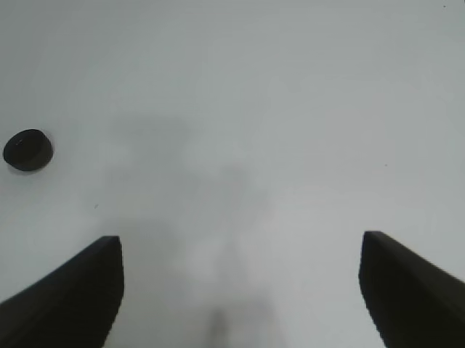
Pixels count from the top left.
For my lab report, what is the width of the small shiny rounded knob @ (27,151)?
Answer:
4.4 cm.
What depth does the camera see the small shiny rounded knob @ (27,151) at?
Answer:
38.7 cm.
